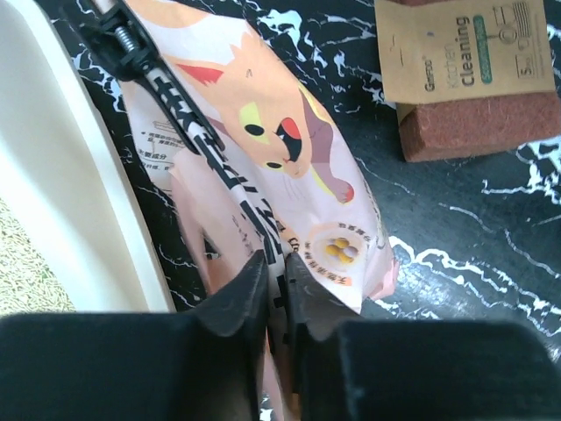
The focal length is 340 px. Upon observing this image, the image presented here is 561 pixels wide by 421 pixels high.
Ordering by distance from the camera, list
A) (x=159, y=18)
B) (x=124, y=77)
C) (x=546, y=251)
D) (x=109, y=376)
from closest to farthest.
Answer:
(x=109, y=376)
(x=124, y=77)
(x=159, y=18)
(x=546, y=251)

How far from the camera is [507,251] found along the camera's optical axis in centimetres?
29.2

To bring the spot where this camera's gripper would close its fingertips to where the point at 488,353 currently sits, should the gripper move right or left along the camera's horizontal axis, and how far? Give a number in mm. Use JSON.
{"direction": "right", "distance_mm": 21}

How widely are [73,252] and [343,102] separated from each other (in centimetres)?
24.0

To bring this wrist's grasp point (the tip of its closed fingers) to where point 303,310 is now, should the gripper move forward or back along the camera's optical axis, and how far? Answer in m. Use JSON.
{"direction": "back", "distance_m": 0.068}

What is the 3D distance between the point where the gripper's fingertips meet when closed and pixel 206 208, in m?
0.038

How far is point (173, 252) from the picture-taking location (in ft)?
0.992

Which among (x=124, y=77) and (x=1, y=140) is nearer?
(x=124, y=77)

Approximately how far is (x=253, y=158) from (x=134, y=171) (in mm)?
182

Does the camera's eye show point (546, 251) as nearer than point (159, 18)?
No

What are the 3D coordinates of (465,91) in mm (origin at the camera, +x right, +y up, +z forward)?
(133, 88, 245)

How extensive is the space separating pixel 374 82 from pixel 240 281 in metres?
0.261

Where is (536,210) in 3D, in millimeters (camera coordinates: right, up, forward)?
(221, 2, 293)

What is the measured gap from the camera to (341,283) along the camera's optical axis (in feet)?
0.503

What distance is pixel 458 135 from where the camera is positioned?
24.3 cm

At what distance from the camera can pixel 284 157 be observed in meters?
0.181

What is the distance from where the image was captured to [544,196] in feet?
0.964

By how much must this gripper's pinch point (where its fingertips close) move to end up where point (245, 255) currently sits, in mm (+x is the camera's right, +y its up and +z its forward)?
(-14, 1, 1)

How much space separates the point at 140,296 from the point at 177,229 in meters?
0.095

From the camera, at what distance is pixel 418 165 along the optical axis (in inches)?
11.76

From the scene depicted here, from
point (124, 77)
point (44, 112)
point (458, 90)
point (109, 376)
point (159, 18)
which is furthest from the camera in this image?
point (458, 90)

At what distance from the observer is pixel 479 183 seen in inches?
11.66

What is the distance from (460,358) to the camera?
3.1 cm

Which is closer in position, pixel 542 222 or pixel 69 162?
pixel 69 162

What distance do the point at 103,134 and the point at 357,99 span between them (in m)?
0.207

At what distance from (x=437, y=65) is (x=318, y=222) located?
6.70 inches

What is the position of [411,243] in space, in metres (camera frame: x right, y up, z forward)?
(0.112, -0.026, 0.295)
